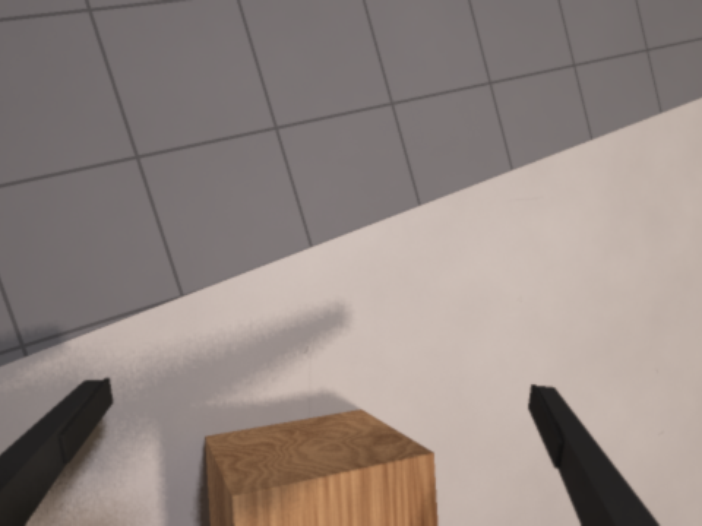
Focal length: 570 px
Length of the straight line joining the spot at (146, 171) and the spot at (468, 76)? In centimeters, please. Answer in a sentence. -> The Euclidean distance from the spot at (146, 171) to the spot at (468, 76) measures 13.5 cm.
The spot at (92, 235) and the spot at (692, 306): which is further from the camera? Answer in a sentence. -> Of the pair the spot at (92, 235) and the spot at (692, 306), the one farther out is the spot at (692, 306).
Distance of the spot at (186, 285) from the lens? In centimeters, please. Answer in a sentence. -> The depth of the spot at (186, 285) is 19.9 cm.
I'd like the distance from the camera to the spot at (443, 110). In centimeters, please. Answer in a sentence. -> The estimated depth of the spot at (443, 110) from the camera is 23.5 cm.
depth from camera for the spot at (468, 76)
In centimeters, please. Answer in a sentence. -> The spot at (468, 76) is at a depth of 24.0 cm.
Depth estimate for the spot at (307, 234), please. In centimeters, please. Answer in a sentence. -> The distance between the lens and the spot at (307, 234) is 21.4 cm.
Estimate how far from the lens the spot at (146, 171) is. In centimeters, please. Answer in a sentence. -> The z-distance from the camera to the spot at (146, 171) is 19.5 cm.
